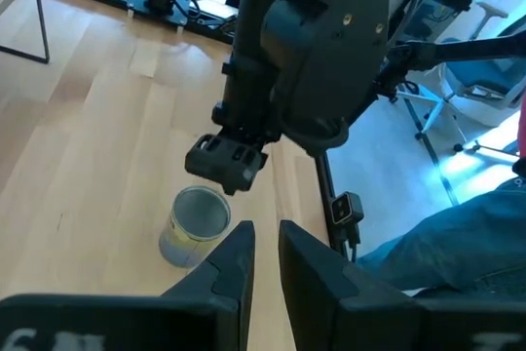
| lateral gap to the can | 2.0 inches to the left |
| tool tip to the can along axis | 8.6 inches |
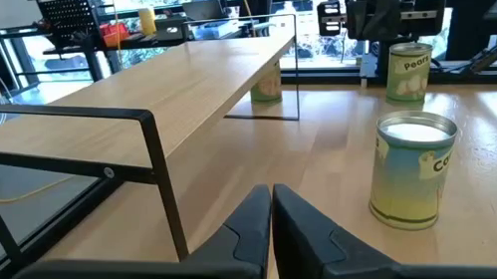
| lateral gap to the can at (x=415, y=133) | 6.1 inches to the right |
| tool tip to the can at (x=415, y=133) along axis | 7.3 inches |
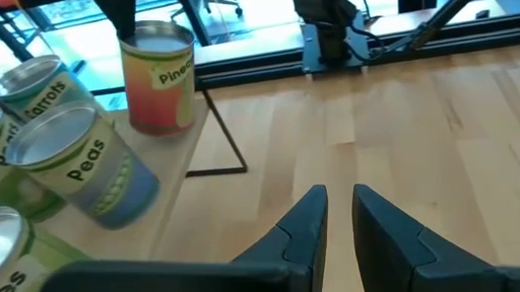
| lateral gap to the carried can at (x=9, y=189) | 11.0 inches to the left |
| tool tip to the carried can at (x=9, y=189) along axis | 6.5 inches |
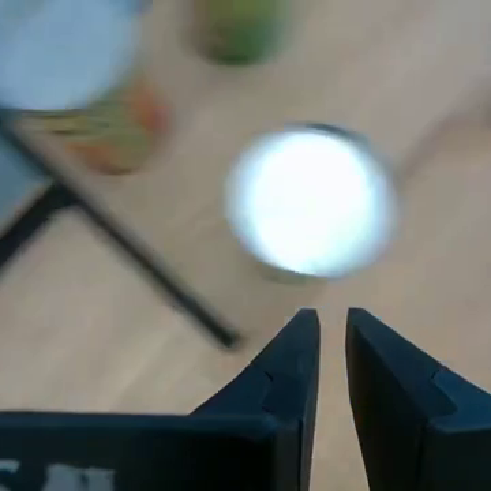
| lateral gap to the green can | 1.5 inches to the left |
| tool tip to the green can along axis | 7.5 inches |
